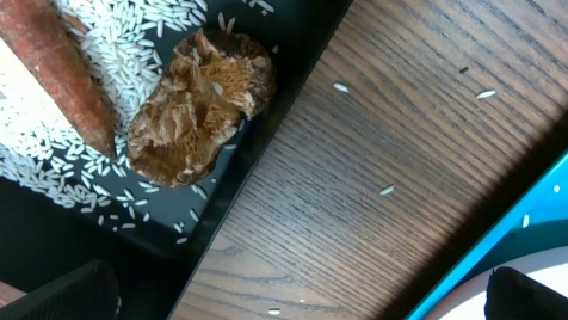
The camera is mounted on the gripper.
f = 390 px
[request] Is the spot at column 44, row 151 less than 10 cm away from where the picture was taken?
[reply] no
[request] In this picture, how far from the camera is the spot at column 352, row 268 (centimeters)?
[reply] 19.0 cm
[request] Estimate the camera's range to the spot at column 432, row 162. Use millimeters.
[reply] 161 mm
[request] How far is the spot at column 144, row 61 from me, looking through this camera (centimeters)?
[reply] 15.7 cm
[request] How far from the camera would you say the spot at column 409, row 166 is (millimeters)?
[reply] 163 mm
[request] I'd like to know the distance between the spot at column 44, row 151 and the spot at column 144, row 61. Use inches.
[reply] 2.8 in
